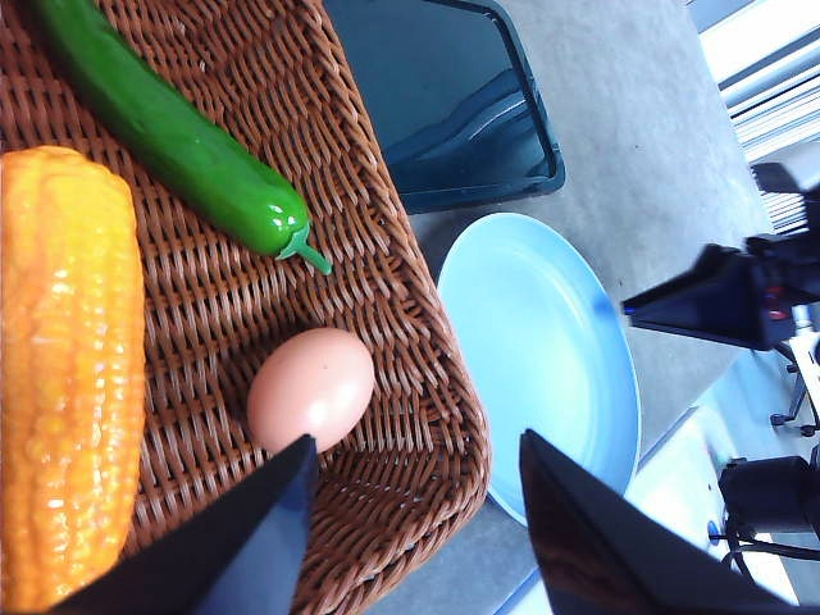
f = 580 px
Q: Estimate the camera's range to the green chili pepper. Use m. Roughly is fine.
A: 0.23m.
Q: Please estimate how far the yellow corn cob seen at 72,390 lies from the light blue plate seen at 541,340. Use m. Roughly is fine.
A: 0.30m.
